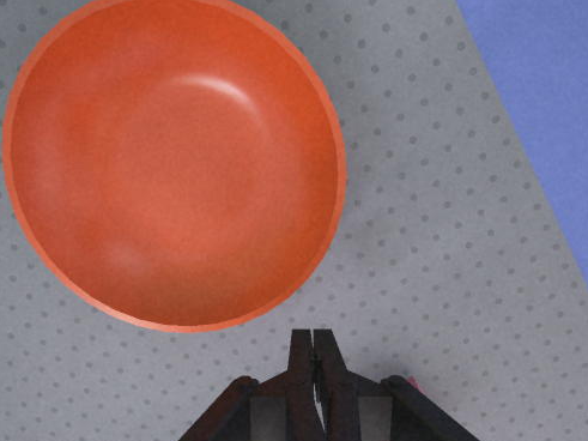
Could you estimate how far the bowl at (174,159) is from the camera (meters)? 0.169 m.
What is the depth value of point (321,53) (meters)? 0.164 m.
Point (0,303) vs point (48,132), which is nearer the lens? Point (48,132).
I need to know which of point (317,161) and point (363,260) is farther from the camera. Point (363,260).
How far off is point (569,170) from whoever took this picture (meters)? 0.178 m.
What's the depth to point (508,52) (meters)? 0.167 m.
